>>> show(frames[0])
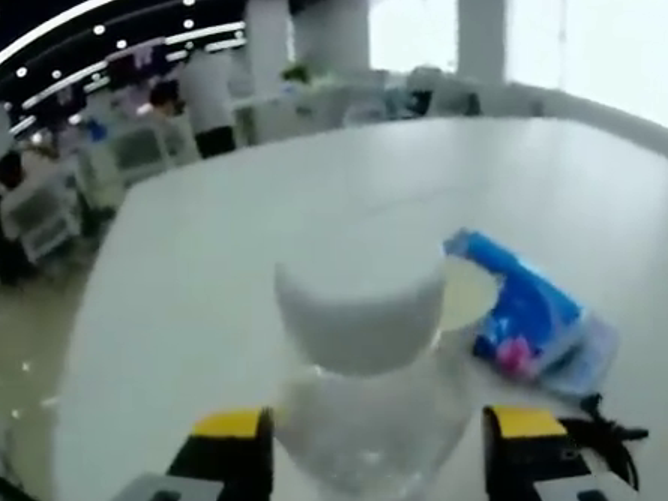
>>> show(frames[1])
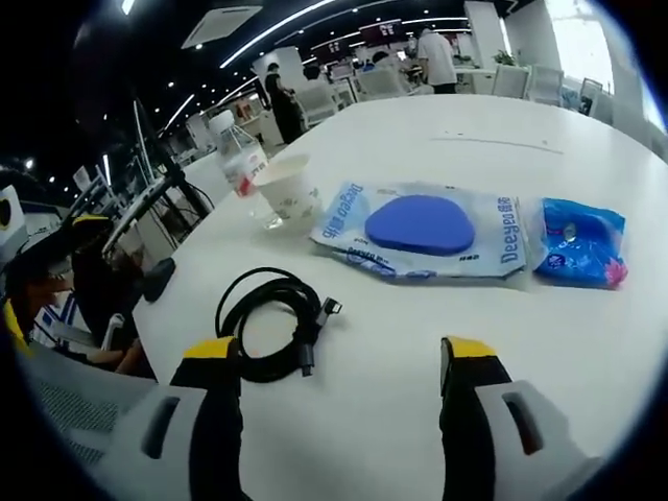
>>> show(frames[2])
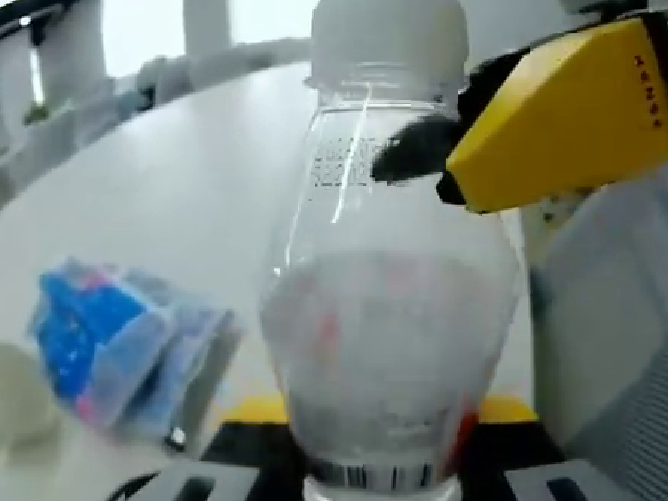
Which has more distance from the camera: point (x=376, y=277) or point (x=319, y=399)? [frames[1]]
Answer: point (x=376, y=277)
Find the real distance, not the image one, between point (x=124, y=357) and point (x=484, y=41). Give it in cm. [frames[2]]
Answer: 245.3
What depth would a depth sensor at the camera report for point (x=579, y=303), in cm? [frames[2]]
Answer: 17.7
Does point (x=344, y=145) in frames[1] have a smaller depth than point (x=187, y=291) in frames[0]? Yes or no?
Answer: No.
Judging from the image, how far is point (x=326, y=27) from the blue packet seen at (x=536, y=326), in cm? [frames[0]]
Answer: 602.6
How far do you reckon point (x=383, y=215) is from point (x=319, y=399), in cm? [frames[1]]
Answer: 18.6
